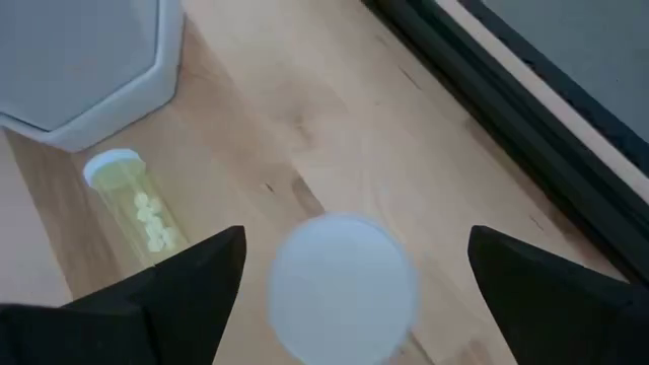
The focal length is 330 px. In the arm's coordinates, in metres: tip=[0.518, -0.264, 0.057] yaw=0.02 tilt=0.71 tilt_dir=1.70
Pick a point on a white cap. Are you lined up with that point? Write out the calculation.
White cap: pixel (343, 286)
Going straight down, the gripper lands at: (361, 240)
Offset right in the picture ≈ -0.005 m
Offset up in the picture ≈ -0.016 m
Picture right, in the arm's axes = (cos(yaw), sin(yaw)) = (cos(0.02), sin(0.02)) = (1.000, 0.020)
Picture up, in the arm's axes = (-sin(yaw), cos(yaw)) = (-0.020, 1.000)
Move = offset right × picture right + offset up × picture up = -0.005 × (1.000, 0.020) + (-0.016) × (-0.020, 1.000) = (-0.005, -0.016) m
Goal = tip + move = (0.518, -0.264) + (-0.005, -0.016) = (0.513, -0.280) m
Distance to move = √((-0.005)² + (-0.016)²) = 0.017 m
Lined up (within 0.02 m)? 0.017 < 0.02, so yes
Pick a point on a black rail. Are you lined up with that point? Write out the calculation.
Black rail: pixel (508, 127)
Going straight down, the gripper lands at: (361, 240)
Offset right in the picture ≈ 0.073 m
Offset up in the picture ≈ 0.062 m
Picture right, in the arm's axes = (cos(yaw), sin(yaw)) = (cos(0.02), sin(0.02)) = (1.000, 0.020)
Picture up, in the arm's axes = (-sin(yaw), cos(yaw)) = (-0.020, 1.000)
Move = offset right × picture right + offset up × picture up = 0.073 × (1.000, 0.020) + 0.062 × (-0.020, 1.000) = (0.072, 0.063) m
Goal = tip + move = (0.518, -0.264) + (0.072, 0.063) = (0.590, -0.201) m
Distance to move = √(0.072² + 0.063²) = 0.096 m
Lined up (within 0.02 m)? 0.096 ≥ 0.02, so no
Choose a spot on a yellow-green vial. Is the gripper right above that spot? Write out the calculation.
Yellow-green vial: pixel (137, 207)
Going straight down, the gripper lands at: (361, 240)
Offset right in the picture ≈ -0.120 m
Offset up in the picture ≈ 0.028 m
Picture right, in the arm's axes = (cos(yaw), sin(yaw)) = (cos(0.02), sin(0.02)) = (1.000, 0.020)
Picture up, in the arm's axes = (-sin(yaw), cos(yaw)) = (-0.020, 1.000)
Move = offset right × picture right + offset up × picture up = -0.120 × (1.000, 0.020) + 0.028 × (-0.020, 1.000) = (-0.121, 0.026) m
Goal = tip + move = (0.518, -0.264) + (-0.121, 0.026) = (0.397, -0.238) m
Distance to move = √((-0.121)² + 0.026²) = 0.124 m
Lined up (within 0.02 m)? 0.124 ≥ 0.02, so no
